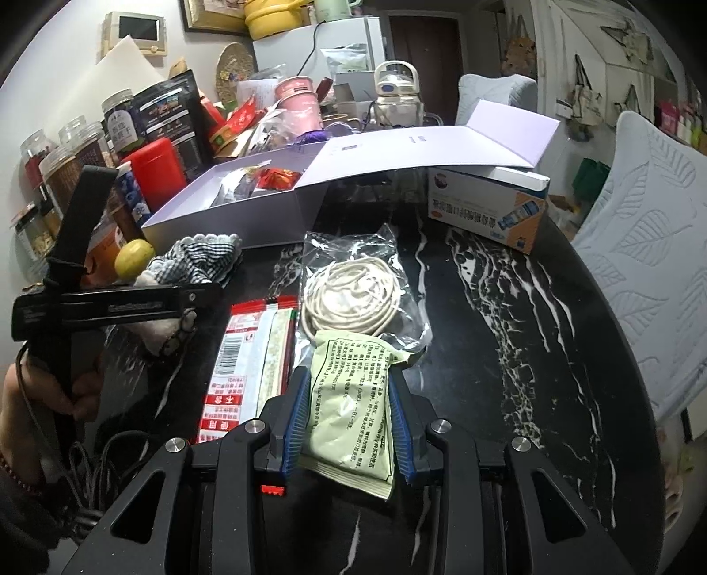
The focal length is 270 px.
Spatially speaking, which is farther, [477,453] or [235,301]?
[235,301]

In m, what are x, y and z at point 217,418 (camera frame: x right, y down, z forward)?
(-0.077, 0.069, 0.138)

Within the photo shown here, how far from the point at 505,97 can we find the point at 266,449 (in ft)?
2.453

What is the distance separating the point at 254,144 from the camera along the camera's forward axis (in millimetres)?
411

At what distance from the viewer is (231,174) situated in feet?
1.134

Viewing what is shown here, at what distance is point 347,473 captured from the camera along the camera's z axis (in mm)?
96

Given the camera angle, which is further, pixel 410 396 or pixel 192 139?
pixel 192 139

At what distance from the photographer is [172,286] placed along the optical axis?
6.04 inches

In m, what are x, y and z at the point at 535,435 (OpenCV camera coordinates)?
(0.105, 0.075, 0.112)

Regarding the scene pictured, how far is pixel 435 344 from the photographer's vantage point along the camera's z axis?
16.8 centimetres

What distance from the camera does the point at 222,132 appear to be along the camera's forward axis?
396mm

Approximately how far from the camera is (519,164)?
18.8 centimetres

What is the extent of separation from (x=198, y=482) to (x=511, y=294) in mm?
224

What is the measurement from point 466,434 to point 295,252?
0.229 m

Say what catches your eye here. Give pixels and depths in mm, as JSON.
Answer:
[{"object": "dark worktop", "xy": [508, 336], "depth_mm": 161}, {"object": "pale green sachet", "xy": [354, 407], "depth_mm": 107}]

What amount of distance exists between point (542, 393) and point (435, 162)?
19.9 centimetres

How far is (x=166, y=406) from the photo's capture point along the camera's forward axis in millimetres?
155

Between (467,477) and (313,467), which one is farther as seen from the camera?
(313,467)
